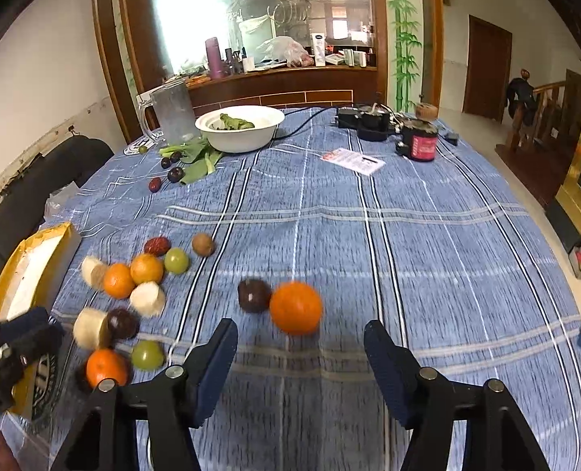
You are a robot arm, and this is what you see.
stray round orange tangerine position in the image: (295, 308)
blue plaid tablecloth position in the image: (424, 263)
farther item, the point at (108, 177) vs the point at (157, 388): point at (108, 177)
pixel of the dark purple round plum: (254, 295)
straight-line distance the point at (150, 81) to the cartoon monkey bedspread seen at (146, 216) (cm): cartoon monkey bedspread not visible
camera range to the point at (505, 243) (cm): 18.3
